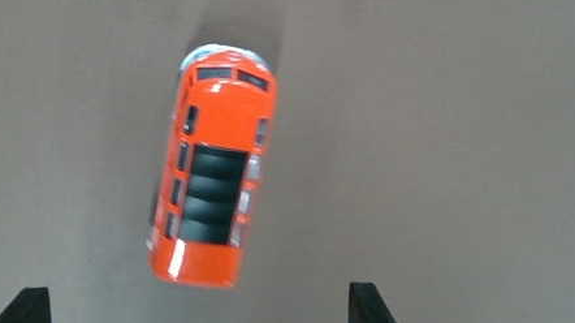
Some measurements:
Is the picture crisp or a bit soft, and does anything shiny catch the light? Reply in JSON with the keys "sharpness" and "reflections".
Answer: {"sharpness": "a bit soft", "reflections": true}
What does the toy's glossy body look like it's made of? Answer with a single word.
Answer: Plastic
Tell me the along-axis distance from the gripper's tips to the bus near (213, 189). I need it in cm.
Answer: 8.7cm
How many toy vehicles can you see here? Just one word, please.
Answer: One
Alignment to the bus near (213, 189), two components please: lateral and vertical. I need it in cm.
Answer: 0.0cm to the right / 1.3cm up
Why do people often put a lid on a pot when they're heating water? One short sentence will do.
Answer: A lid traps heat and steam, so the water boils sooner.
